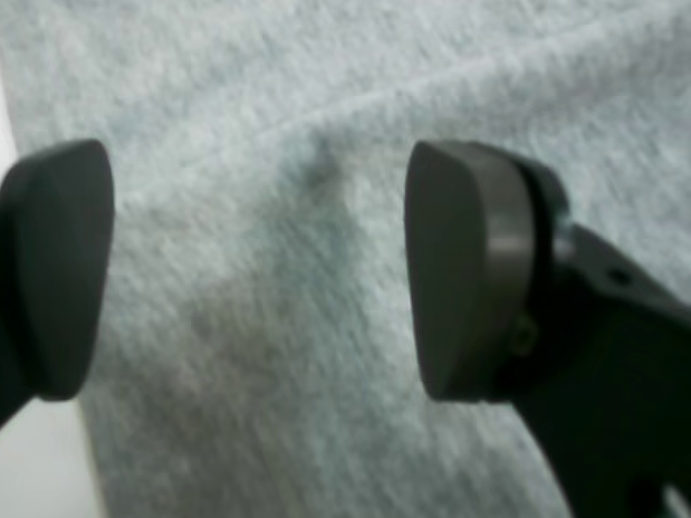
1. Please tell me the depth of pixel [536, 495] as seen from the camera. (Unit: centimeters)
13.2 cm
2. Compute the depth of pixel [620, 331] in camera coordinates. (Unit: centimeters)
7.6 cm
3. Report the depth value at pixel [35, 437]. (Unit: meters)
0.151 m
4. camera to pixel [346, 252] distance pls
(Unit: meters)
0.149 m
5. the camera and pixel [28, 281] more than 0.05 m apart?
yes
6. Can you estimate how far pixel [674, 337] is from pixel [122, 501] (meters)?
0.128 m
